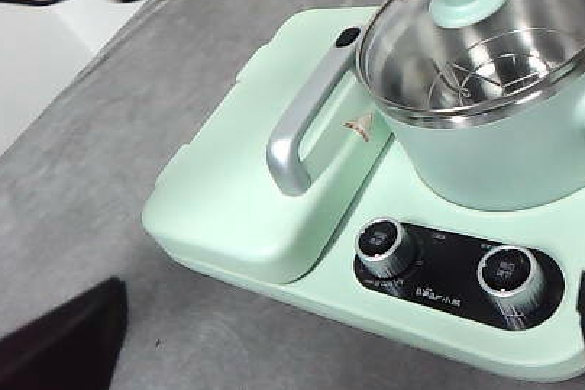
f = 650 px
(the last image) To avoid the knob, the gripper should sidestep left.
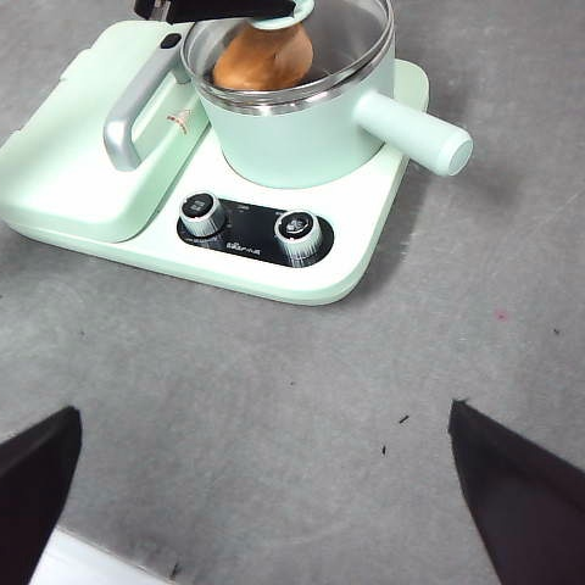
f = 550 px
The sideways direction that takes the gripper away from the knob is right.
